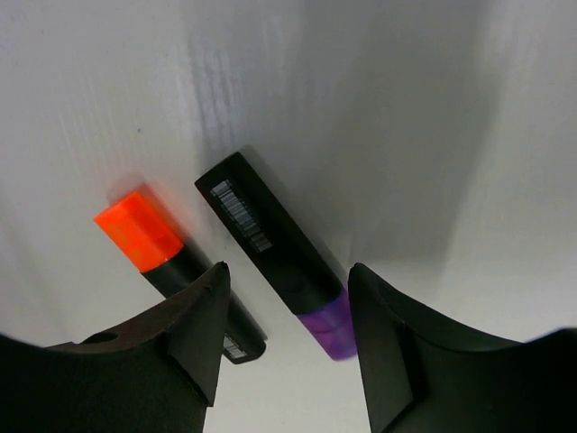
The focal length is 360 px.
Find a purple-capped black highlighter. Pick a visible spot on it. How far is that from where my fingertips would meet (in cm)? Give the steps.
Where the fingertips would meet: at (288, 272), depth: about 14.9 cm
Purple-capped black highlighter: at (237, 194), depth: about 13.7 cm
Ahead = object depth - fingertip depth = 13.7 - 14.9 = -1.2 cm
Right of the fingertips: about -1.9 cm
Down from the fingertips: about -3.2 cm
Straight-line distance = sqrt(ahead^2 + right^2 + down^2) = sqrt((-1.2)^2 + (-1.9)^2 + (-3.2)^2) = 3.9 cm
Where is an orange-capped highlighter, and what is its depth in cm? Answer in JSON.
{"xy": [137, 225], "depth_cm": 15.2}
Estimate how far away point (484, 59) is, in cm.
10.8
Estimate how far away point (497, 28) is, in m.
0.104
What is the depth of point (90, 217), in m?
0.172
